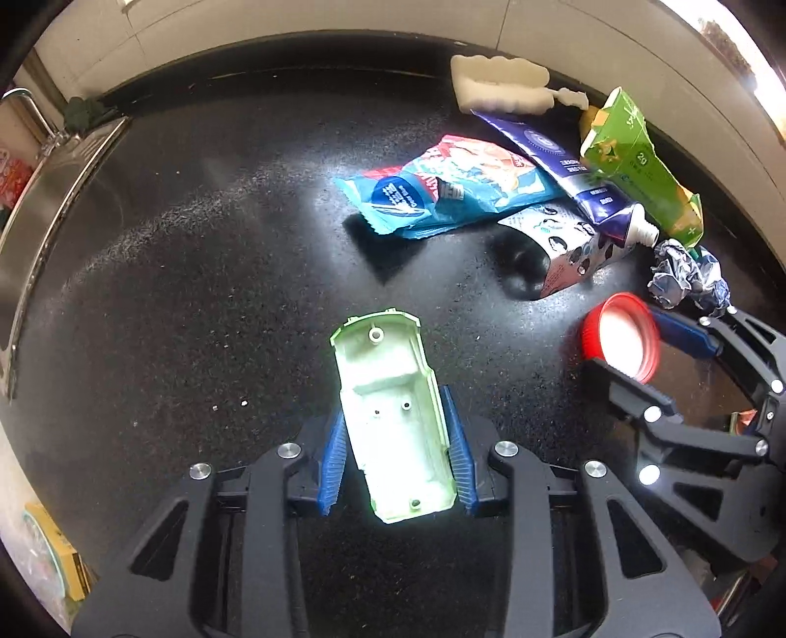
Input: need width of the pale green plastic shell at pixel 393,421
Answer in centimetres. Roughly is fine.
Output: About 3 centimetres.
